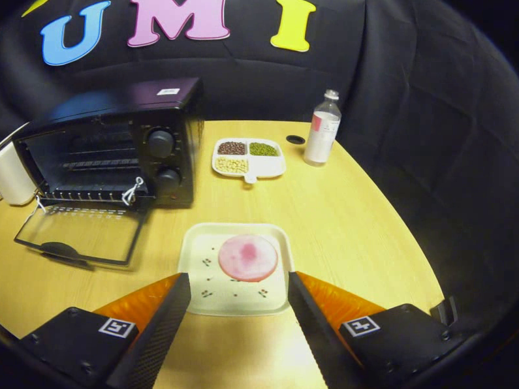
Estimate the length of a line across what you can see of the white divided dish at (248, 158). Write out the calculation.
Physical size ≈ 15.6 cm
Edge pixels: (211, 160), (284, 160)
Size in pixels = 284 - 211 = 73 px
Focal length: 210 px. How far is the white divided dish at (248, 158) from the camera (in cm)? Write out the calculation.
Depth = focal length * physical size / size in pixels = 210 * 15.6 / 73 = 44.9 cm
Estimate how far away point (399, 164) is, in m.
0.70
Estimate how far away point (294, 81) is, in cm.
71.8
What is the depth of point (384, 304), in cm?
20.2
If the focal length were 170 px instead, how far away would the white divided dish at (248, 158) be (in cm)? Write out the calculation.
Depth = focal length * physical size / size in pixels = 170 * 15.6 / 73 = 36.3 cm
